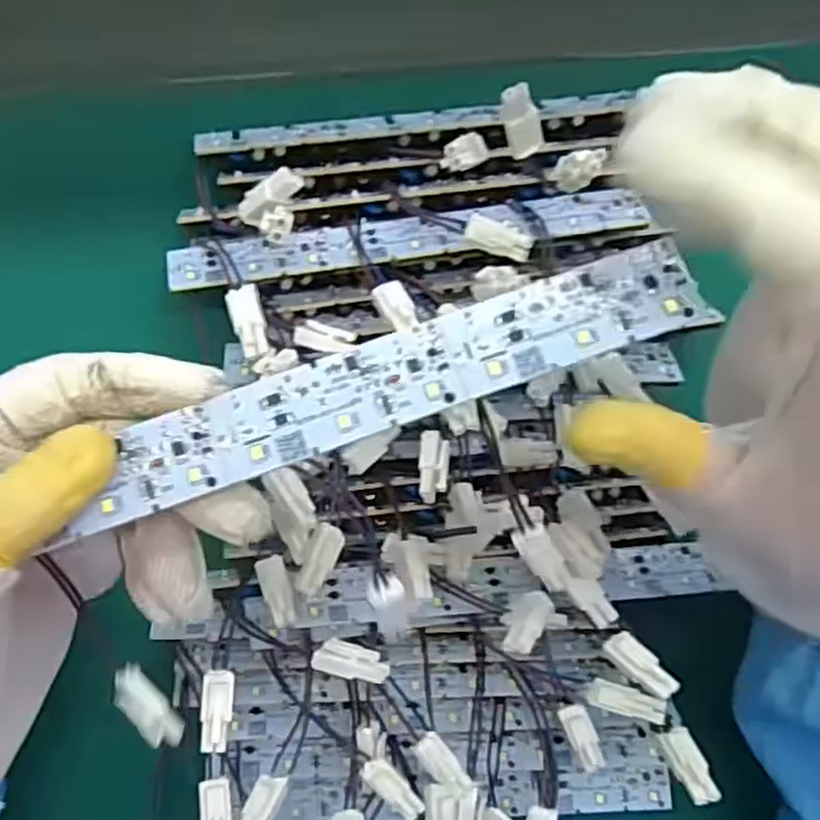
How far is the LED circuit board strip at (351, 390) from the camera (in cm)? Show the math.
Edges: (80, 515), (702, 296)
Real size ≈ 16.9 cm
Apparent size = √((702 − 80)² + (515 − 296)²) = 659 px
Focal length ≈ 760 px
Depth = focal length × real size ÷ apparent size = 760 × 16.9 ÷ 659 = 19.5 cm
